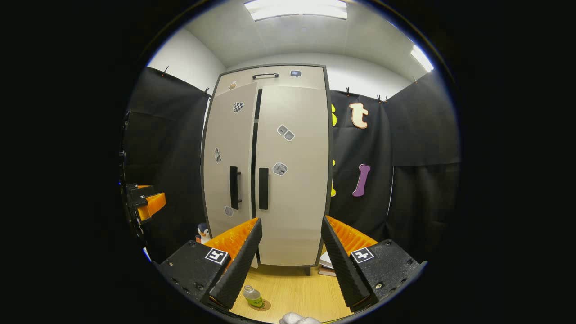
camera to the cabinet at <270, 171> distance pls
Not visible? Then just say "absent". 450 mm
